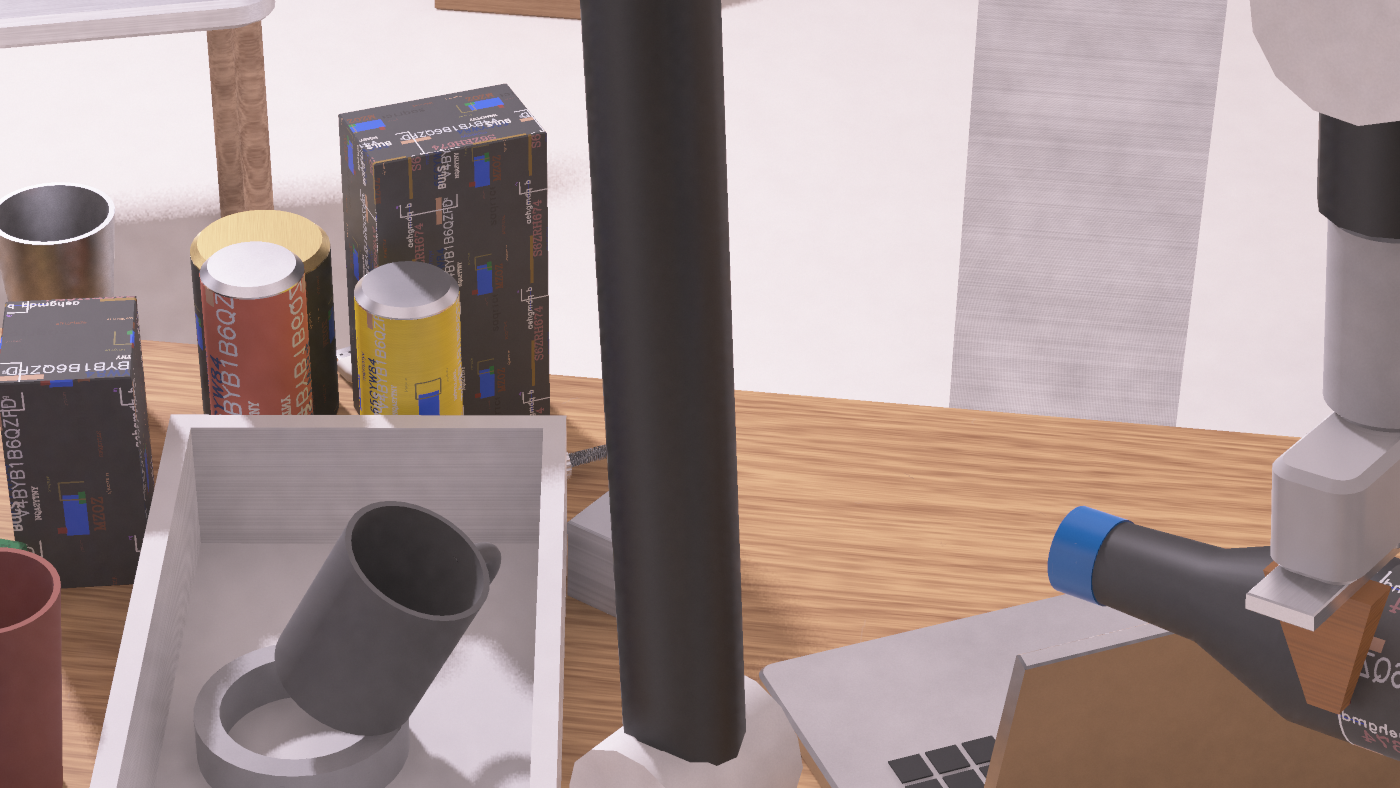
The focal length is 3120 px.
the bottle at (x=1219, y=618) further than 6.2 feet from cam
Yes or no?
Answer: No.
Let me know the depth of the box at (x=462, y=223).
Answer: 5.3 feet.
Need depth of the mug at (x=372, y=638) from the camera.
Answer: 4.6 feet.
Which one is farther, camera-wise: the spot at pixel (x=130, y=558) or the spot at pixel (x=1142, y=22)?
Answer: The spot at pixel (x=1142, y=22).
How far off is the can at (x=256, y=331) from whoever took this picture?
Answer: 5.2 feet.
